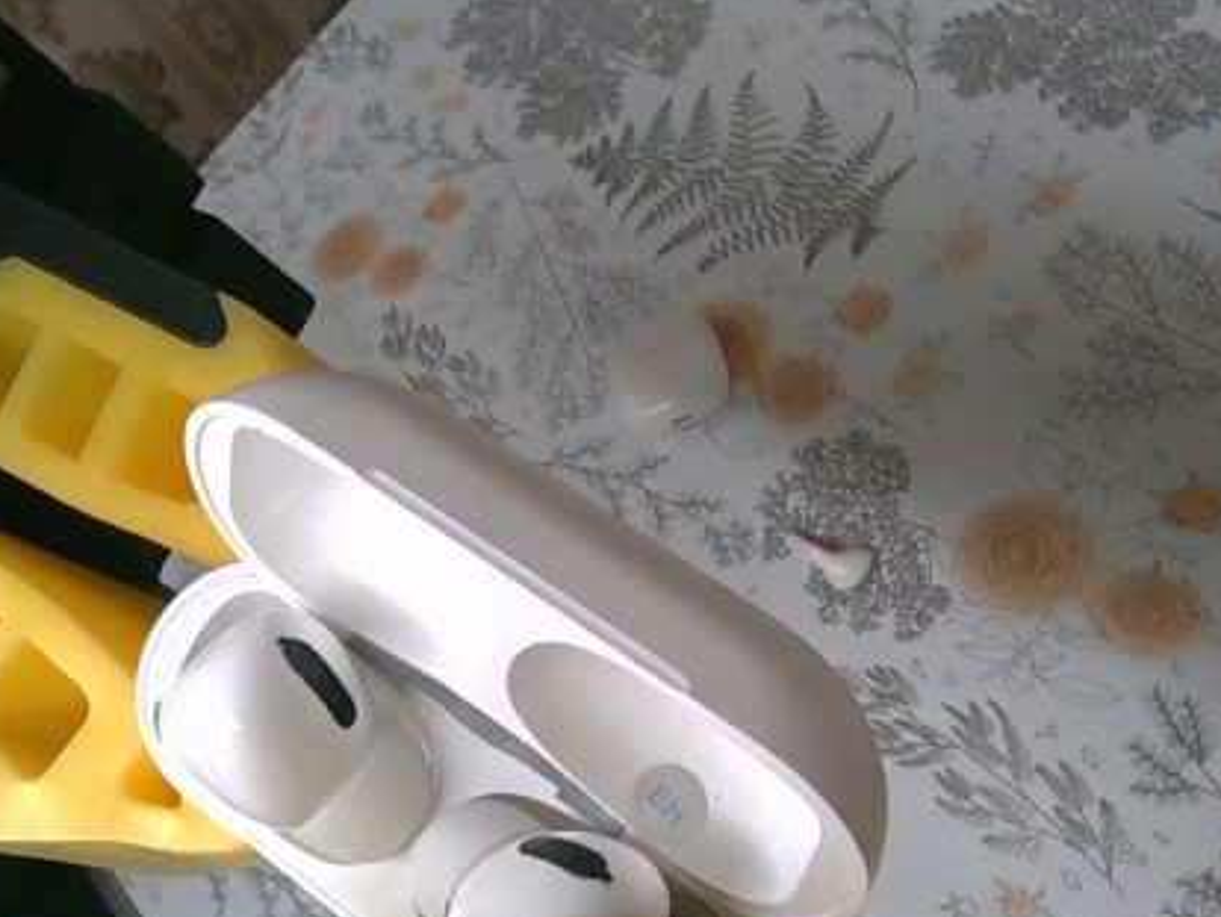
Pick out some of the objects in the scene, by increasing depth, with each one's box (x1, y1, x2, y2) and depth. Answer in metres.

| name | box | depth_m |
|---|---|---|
| small white plastic piece | [159, 602, 434, 864] | 0.086 |
| small white plastic piece | [802, 540, 876, 593] | 0.386 |
| small white round object | [608, 313, 731, 433] | 0.431 |

